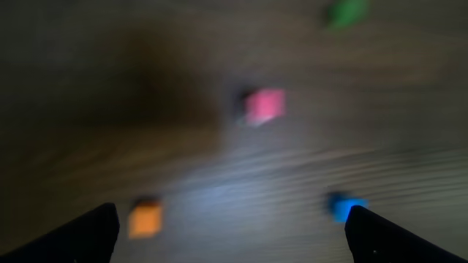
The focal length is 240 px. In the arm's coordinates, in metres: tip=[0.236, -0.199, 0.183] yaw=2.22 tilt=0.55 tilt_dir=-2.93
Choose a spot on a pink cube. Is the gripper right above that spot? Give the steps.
Pink cube: at (265, 101)
Spot straight below the gripper: (199, 164)
Gap right in the image ~ 0.066 m
Gap up in the image ~ 0.072 m
Image right, in the arm's axes = (cos(yaw), sin(yaw)) = (cos(2.22), sin(2.22)) = (-0.605, 0.797)
Image up, in the arm's axes = (-sin(yaw), cos(yaw)) = (-0.797, -0.605)
Move = gap right * image right + gap up * image up = 0.066 * (-0.605, 0.797) + 0.072 * (-0.797, -0.605) = (-0.097, 0.009) m
Target = tip + move = (0.236, -0.199) + (-0.097, 0.009) = (0.139, -0.190) m
Distance to move = sqrt((-0.097)**2 + 0.009**2) = 0.097 m
Lined up (within 0.02 m)? 0.097 >= 0.02, so no
